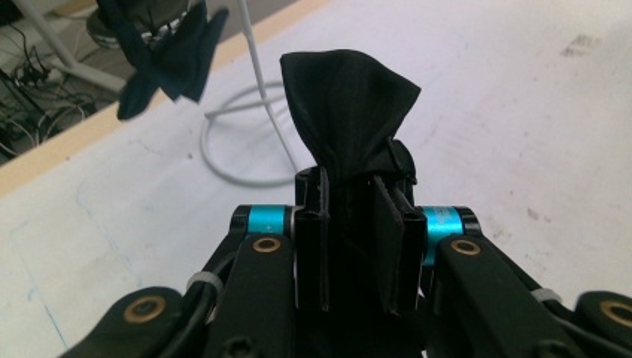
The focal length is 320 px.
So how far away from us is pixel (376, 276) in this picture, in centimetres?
Roughly 8.3 centimetres from the viewpoint.
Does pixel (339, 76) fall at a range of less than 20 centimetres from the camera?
Yes.
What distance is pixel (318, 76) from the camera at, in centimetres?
Depth: 8.5 centimetres.
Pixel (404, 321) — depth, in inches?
Its depth is about 3.2 inches.
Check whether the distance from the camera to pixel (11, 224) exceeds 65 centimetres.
No.
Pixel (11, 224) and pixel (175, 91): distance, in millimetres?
Looks like 220 millimetres.
